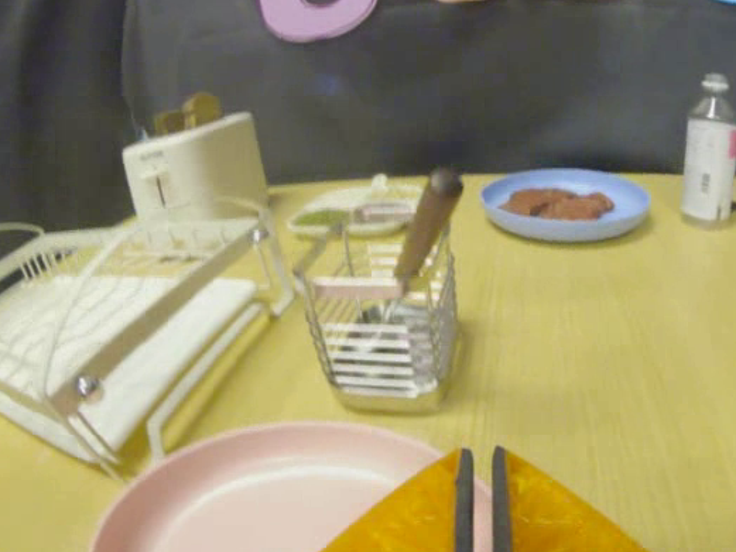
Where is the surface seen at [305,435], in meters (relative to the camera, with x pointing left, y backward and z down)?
(0.035, -0.222, 0.091)

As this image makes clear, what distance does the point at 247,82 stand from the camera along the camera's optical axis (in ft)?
2.980

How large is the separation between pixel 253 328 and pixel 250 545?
231mm

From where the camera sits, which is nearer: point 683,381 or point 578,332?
point 683,381

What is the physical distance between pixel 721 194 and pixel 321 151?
74.6 cm

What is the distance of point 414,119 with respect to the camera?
82.3cm

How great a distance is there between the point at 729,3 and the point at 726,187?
1.553 ft

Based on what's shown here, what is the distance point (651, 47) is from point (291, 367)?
30.28 inches

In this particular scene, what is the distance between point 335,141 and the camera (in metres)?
0.907

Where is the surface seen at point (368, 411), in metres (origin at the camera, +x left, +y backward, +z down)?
(0.003, -0.284, 0.098)

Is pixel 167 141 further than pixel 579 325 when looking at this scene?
Yes

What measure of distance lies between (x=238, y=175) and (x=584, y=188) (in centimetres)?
46.7

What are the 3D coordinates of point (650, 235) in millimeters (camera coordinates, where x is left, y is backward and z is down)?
(-302, -432, -54)

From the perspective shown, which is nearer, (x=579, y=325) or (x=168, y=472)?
(x=168, y=472)

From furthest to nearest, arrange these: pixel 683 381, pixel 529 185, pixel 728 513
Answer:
pixel 529 185 > pixel 683 381 > pixel 728 513

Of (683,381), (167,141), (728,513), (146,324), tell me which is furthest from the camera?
(167,141)

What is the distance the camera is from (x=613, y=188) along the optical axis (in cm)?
51.2

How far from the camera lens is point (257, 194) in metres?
0.675

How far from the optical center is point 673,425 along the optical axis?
209 mm

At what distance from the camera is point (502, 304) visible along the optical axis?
365 millimetres

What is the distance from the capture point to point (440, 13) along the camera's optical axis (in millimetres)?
700

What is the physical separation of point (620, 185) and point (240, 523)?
0.561 m

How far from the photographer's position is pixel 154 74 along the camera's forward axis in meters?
0.960
